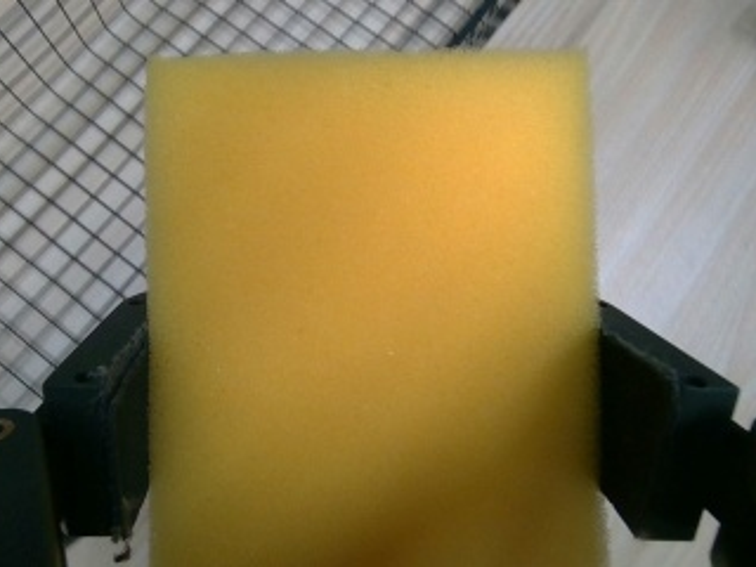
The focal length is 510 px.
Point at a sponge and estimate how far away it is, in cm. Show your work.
Position in the image: (369, 310)
Edge pixels: (148, 312), (595, 308)
Apparent size = √((595 - 148)² + (312 - 308)²) = 447 px
True size ≈ 6.8 cm
Depth = focal length × true size / apparent size = 510 × 6.8 / 447 = 7.8 cm
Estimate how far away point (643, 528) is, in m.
0.070
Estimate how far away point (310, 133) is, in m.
0.076
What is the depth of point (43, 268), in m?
0.219
